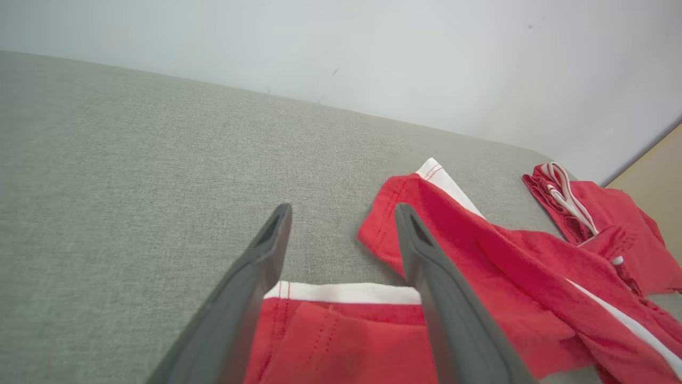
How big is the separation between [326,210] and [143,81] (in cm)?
25.3

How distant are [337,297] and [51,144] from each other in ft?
0.741

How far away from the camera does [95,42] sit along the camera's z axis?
0.388 metres

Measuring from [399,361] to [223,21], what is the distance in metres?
0.502

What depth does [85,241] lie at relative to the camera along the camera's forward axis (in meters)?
0.137

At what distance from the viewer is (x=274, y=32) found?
1.440 ft

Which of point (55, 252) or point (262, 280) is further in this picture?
point (55, 252)

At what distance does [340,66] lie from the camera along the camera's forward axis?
0.503 meters

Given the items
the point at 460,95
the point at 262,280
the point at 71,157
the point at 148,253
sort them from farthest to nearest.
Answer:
1. the point at 460,95
2. the point at 71,157
3. the point at 148,253
4. the point at 262,280

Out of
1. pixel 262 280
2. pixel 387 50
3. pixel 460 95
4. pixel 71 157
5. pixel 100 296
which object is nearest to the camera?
pixel 262 280

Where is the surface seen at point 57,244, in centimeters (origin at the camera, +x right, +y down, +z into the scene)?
(-15.1, 3.2, 13.2)

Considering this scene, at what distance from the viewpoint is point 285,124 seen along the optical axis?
0.285 m

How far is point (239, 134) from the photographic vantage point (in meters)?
0.243

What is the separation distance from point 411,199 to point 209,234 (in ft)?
0.537

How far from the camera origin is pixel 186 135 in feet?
0.724

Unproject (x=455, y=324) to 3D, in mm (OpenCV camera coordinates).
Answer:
(27, 32, 58)

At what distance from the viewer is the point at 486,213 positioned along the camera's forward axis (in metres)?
0.276

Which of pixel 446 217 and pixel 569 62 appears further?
pixel 569 62

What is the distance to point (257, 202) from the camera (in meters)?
0.191

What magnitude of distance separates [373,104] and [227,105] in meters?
0.365

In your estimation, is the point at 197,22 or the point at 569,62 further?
the point at 569,62

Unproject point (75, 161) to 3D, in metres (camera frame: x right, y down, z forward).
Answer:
(-0.180, -0.016, 0.170)

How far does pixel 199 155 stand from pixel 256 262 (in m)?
0.168
